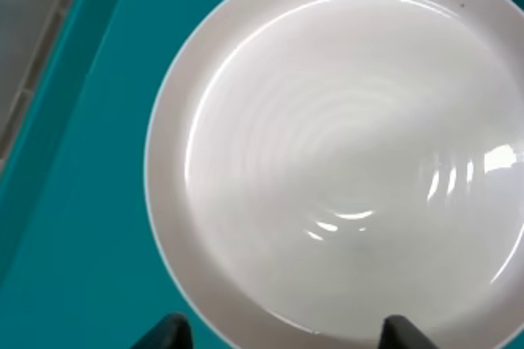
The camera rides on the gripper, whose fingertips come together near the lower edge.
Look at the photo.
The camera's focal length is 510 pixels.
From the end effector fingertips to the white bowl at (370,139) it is 15 cm.
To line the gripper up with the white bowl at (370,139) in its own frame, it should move 4 cm to the right and 2 cm down.
